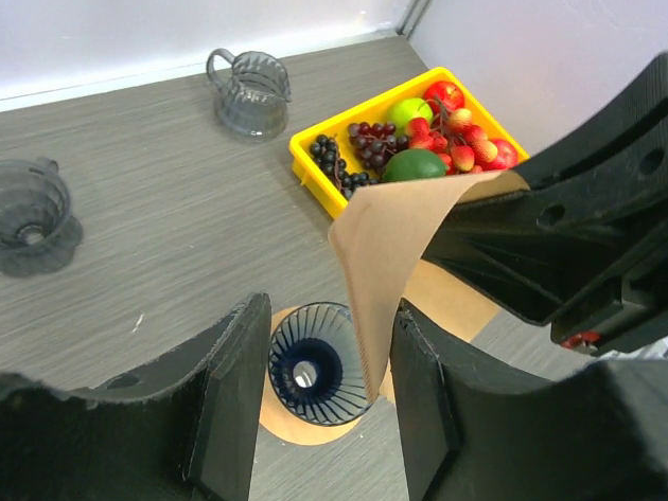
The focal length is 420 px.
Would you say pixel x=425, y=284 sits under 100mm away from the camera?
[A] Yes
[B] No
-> [B] No
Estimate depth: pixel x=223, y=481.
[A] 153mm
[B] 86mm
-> [B] 86mm
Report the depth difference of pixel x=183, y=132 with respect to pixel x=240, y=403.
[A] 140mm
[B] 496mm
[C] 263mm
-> [B] 496mm
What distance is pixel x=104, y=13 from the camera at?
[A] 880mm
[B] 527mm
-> [B] 527mm
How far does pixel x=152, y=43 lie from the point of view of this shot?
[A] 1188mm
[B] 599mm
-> [B] 599mm
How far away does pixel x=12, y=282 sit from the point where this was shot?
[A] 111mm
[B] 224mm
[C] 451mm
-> [C] 451mm
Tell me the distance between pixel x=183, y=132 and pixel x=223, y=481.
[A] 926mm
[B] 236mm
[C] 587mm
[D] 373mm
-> [C] 587mm
